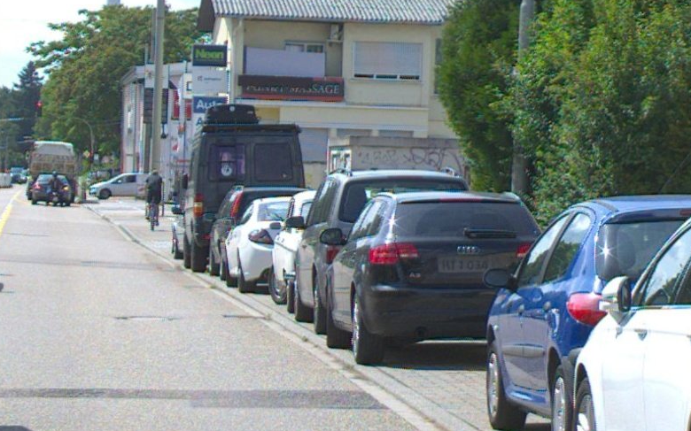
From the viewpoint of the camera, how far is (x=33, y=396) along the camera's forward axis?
21.3 m

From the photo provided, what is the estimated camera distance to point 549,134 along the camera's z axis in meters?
56.3

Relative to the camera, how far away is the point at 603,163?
171 ft

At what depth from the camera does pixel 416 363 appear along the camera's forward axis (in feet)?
82.0

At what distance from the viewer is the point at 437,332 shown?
25053mm

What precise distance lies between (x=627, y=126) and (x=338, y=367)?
88.8ft

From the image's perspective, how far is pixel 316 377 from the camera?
23.5 metres

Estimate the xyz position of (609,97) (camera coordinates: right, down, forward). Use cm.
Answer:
(441, -196, 5077)

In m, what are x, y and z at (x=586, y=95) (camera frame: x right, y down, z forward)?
(4.19, -2.08, 52.82)

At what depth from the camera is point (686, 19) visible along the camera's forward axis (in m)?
50.7

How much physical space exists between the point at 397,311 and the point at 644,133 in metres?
26.2

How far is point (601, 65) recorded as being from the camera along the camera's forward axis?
5128 cm

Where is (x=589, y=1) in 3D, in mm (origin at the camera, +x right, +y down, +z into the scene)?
(4463, -3901, 55636)

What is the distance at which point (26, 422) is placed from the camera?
61.7ft
